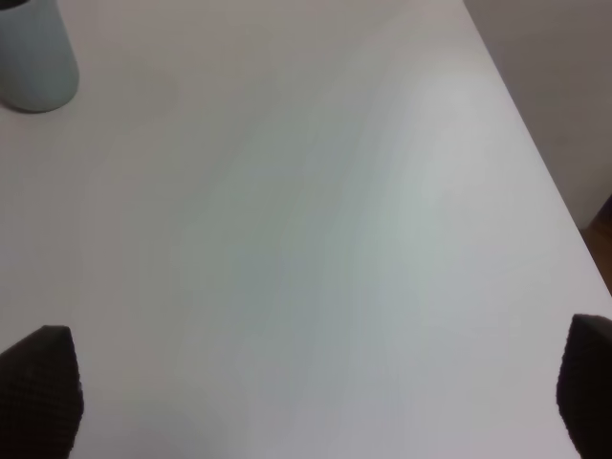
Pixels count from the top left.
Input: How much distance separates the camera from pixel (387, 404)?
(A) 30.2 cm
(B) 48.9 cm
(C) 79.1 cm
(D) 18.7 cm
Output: (A)
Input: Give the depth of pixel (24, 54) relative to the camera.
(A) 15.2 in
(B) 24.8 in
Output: (A)
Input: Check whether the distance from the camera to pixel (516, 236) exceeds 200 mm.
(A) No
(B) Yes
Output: (B)
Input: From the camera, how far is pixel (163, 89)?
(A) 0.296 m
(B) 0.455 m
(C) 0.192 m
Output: (B)
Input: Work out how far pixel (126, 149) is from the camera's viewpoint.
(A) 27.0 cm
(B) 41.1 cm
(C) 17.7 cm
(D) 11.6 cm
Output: (B)
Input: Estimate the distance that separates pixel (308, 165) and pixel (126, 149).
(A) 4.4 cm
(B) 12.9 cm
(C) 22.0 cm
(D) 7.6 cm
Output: (B)
